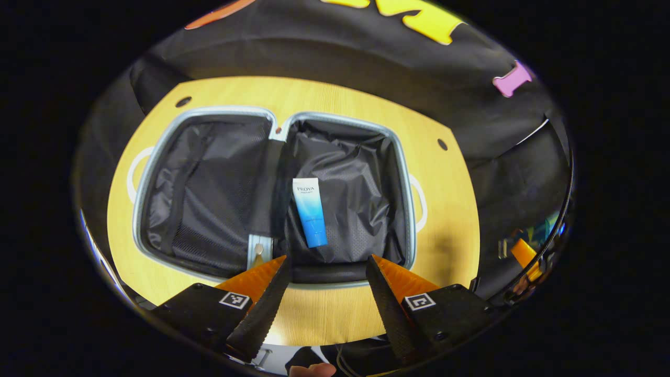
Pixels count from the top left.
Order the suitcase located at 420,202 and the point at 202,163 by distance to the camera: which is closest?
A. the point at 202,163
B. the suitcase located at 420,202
A

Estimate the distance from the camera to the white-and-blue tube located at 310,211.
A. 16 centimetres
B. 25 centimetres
B

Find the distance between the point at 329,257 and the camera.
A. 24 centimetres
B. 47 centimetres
A

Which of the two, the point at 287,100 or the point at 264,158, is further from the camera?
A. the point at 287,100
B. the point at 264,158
A

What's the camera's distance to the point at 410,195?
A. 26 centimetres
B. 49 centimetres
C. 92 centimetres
A

